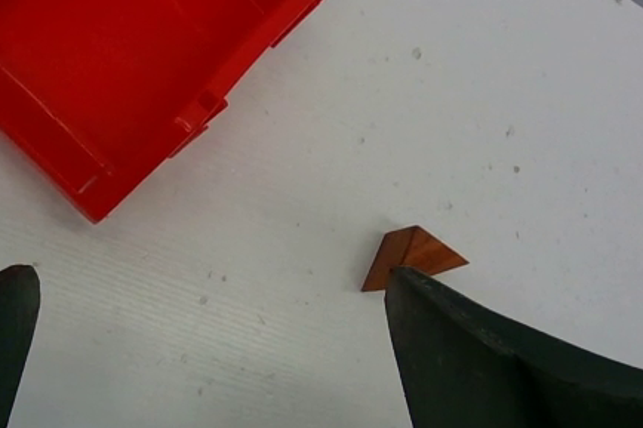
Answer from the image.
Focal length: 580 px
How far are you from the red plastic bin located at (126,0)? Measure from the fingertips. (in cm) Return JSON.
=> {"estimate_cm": 22}
